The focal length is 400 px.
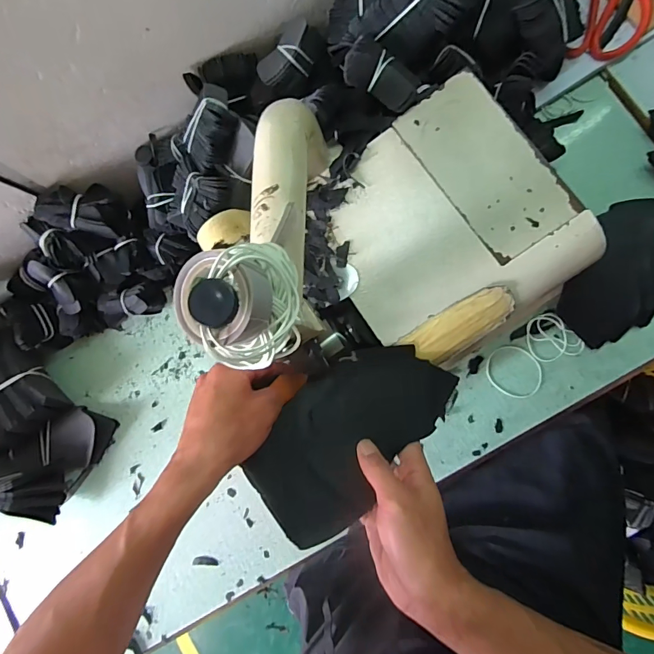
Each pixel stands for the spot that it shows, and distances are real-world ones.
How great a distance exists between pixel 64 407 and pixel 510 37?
711 mm

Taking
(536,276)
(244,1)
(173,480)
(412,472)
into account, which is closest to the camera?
(173,480)

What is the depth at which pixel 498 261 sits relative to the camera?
0.374 metres

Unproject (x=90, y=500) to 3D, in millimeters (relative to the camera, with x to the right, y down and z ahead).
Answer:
(-337, 246, 576)

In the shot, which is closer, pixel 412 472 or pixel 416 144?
pixel 412 472

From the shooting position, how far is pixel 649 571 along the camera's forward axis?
3.017ft

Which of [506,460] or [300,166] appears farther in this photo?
[506,460]

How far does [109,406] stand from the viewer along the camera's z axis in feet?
1.905

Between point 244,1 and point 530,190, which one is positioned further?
point 244,1

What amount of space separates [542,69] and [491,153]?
0.168 m

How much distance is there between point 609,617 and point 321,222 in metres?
0.528

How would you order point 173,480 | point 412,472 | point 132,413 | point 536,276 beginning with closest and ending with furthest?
point 173,480 < point 412,472 < point 536,276 < point 132,413

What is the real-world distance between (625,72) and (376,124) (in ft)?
1.096

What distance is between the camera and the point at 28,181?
0.461m

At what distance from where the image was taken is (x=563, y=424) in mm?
515

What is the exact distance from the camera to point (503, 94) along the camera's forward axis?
0.416 meters

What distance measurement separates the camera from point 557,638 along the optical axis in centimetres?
28.8

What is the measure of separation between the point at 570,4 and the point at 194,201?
0.462 meters

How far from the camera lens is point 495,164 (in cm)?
38.0

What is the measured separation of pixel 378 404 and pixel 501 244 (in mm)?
187

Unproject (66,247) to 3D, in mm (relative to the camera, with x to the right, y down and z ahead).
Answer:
(-319, -98, 495)

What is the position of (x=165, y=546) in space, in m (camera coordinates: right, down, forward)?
(-0.122, 0.165, 0.304)

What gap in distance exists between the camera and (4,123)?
389 mm
